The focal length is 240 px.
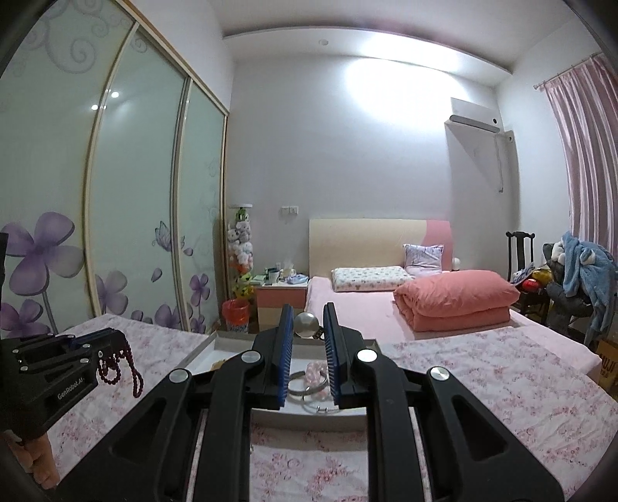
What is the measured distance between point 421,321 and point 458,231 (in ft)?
5.339

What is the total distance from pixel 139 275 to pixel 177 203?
595mm

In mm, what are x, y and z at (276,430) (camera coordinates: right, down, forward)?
(-41, 225, 234)

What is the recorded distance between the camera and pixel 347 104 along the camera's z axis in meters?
2.184

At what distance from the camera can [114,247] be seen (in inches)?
36.61

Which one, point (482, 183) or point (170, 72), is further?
point (482, 183)

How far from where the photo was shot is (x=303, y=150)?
225.7 centimetres

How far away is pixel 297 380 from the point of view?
348mm

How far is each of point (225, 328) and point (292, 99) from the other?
2.493 metres

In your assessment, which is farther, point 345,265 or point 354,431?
point 345,265

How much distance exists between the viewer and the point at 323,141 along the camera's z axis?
2238 mm

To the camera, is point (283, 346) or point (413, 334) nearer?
point (283, 346)

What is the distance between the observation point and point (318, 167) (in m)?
2.264

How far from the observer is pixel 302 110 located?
2218 millimetres

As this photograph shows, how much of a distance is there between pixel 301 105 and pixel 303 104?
28mm

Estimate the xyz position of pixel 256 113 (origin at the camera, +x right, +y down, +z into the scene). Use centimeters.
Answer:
(-57.1, -149.7, 224.5)

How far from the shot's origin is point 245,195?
2325 mm

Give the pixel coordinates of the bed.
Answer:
(386,309)
